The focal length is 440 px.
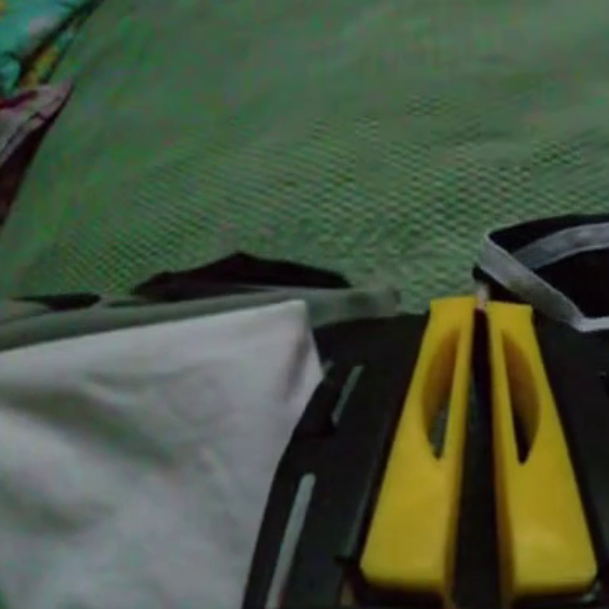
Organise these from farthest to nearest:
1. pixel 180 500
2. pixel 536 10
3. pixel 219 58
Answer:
pixel 219 58 > pixel 536 10 > pixel 180 500

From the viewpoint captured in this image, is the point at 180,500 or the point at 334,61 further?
the point at 334,61

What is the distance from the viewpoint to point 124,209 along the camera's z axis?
38.9 cm

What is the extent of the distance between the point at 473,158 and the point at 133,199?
289mm

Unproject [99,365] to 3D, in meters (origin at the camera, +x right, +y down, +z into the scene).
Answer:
(-0.077, 0.021, 0.160)

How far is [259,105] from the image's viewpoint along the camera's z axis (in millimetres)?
373

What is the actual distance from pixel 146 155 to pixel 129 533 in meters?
0.350

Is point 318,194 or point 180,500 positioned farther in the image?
point 318,194

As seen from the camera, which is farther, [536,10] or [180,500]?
[536,10]

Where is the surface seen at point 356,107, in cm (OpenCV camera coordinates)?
(3.2, -15.4, 32.9)

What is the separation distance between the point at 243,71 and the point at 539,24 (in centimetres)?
27.7

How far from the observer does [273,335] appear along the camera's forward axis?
6.29 inches

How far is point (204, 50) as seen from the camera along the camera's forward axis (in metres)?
0.450

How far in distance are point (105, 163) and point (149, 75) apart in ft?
0.399

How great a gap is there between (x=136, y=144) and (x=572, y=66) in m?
0.400

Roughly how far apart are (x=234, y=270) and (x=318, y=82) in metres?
0.222

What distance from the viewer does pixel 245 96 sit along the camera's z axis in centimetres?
38.6

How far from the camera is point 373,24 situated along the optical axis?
368 millimetres

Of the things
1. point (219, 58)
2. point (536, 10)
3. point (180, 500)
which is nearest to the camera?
point (180, 500)

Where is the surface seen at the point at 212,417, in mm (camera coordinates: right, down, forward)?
(-33, 37, 150)

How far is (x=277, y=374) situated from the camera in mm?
156

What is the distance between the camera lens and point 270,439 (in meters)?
0.148

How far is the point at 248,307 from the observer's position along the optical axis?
0.167 metres
